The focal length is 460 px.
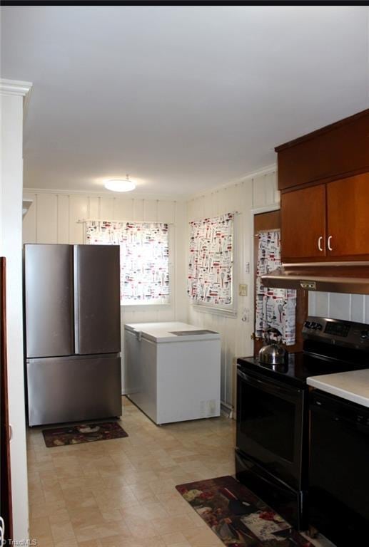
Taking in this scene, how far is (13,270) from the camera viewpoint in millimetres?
2148

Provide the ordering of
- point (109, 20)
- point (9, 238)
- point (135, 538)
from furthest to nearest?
1. point (135, 538)
2. point (9, 238)
3. point (109, 20)

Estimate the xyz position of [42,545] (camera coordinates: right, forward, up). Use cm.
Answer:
(-76, 246, -147)

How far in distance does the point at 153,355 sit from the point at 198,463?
3.78ft

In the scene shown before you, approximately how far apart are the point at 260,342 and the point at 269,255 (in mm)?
798

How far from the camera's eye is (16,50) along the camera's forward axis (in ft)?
5.98

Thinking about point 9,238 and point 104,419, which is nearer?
point 9,238

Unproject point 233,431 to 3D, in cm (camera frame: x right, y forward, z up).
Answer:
(44, 418, -145)

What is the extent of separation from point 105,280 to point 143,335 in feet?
2.27

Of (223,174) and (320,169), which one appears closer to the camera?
(320,169)

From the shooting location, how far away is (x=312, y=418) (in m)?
2.47

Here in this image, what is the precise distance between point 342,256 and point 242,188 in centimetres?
188

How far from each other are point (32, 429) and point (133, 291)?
1.86 meters

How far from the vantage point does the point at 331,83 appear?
214cm

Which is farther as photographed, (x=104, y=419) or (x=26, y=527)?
(x=104, y=419)

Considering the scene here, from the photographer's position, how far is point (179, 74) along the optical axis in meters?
2.04

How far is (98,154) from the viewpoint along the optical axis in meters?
3.49

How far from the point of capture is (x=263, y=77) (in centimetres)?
206

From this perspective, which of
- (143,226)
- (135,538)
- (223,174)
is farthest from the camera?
(143,226)

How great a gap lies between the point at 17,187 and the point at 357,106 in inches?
71.2

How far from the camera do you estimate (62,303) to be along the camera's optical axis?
168 inches

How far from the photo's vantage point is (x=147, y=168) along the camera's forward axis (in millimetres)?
3979

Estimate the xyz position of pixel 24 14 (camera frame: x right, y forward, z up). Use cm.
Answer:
(-54, 154, 88)
